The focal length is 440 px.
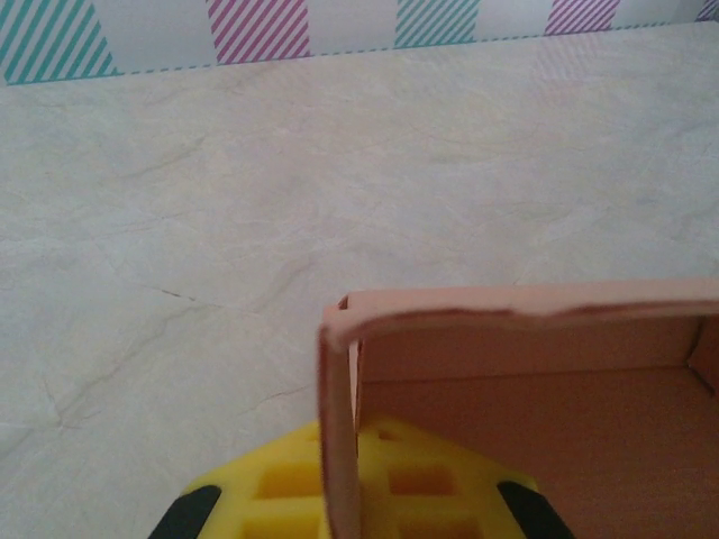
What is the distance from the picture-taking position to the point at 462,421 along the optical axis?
0.163 m

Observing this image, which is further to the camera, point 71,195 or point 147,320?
point 71,195

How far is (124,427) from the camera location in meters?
0.164

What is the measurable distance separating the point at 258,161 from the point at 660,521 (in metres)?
0.264

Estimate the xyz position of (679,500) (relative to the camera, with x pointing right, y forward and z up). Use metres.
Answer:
(0.111, 0.149, -0.078)

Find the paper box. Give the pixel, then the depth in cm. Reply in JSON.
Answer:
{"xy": [528, 382], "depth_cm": 17.4}

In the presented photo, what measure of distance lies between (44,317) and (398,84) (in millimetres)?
301

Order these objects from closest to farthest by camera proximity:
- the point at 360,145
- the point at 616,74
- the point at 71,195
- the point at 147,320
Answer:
1. the point at 147,320
2. the point at 71,195
3. the point at 360,145
4. the point at 616,74

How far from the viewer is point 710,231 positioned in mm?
248

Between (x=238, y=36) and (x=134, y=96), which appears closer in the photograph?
(x=134, y=96)

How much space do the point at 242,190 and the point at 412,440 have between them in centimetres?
21.9

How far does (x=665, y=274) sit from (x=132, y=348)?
0.260 metres

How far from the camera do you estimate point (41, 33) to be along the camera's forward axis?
1.152 feet

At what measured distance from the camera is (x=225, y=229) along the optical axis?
240mm

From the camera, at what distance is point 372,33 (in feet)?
1.397

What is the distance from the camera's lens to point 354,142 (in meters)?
0.303

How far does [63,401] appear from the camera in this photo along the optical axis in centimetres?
17.0

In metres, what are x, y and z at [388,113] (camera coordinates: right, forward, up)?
(0.026, 0.332, 0.118)
